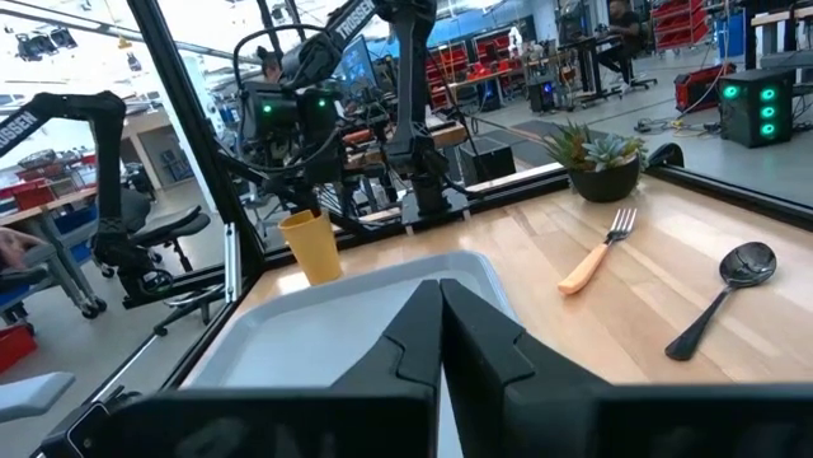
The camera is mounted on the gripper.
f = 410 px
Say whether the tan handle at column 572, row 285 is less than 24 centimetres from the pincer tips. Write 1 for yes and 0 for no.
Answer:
0
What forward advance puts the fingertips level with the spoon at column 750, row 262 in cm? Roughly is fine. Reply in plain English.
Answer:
About 26 centimetres along the axis.
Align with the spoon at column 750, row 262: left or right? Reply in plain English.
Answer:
For the spoon at column 750, row 262, it's right.
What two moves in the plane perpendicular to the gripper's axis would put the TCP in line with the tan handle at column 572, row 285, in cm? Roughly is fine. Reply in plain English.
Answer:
The gripper should go 17 centimetres right and 16 centimetres down.
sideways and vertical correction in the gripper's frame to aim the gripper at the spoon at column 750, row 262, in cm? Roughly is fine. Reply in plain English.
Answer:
Aligning the claw with the spoon at column 750, row 262 in the tool frame takes 32 centimetres right and 11 centimetres down.
